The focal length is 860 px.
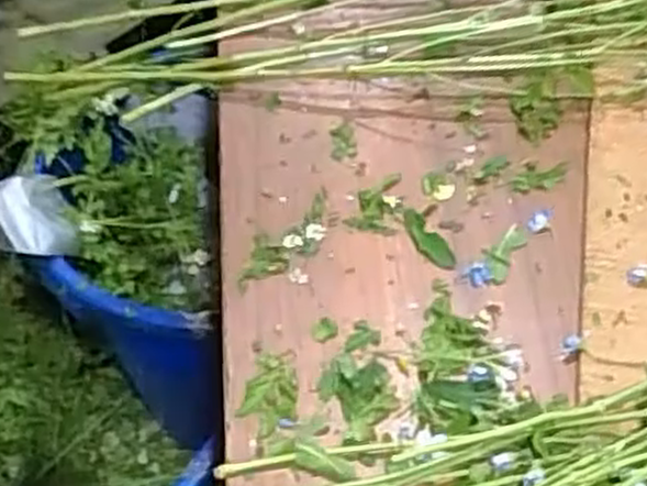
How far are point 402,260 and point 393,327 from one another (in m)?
0.062

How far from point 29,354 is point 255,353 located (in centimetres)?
85.8

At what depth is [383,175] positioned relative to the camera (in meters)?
0.703

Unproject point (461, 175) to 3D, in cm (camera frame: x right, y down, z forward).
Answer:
(11.3, -5.5, 69.8)

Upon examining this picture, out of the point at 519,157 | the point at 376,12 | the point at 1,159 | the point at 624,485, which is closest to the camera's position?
the point at 624,485

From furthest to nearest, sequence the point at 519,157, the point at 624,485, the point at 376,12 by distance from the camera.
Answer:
the point at 376,12 > the point at 519,157 > the point at 624,485

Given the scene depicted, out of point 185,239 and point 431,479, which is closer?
point 431,479

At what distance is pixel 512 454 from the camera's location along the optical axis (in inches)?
21.02

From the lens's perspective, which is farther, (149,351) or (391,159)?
(149,351)

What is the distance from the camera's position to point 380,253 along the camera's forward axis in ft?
2.145

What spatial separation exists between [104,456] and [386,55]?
0.835 metres

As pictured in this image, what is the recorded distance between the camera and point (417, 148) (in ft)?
2.361

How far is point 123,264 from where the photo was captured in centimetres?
108.6

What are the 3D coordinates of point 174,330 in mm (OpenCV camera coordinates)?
(-162, 95, 937)

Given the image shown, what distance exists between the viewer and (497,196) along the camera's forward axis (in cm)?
68.5

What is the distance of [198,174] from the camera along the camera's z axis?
4.028 feet

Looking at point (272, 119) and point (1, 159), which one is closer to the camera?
point (272, 119)

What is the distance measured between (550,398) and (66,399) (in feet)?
3.140

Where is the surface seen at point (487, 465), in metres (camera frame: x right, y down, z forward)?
(0.103, 0.140, 0.533)

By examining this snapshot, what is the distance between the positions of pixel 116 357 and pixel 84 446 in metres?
0.151

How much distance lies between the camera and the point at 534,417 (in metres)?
0.538

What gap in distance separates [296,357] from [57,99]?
24.55 inches

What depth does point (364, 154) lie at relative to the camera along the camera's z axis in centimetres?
71.6
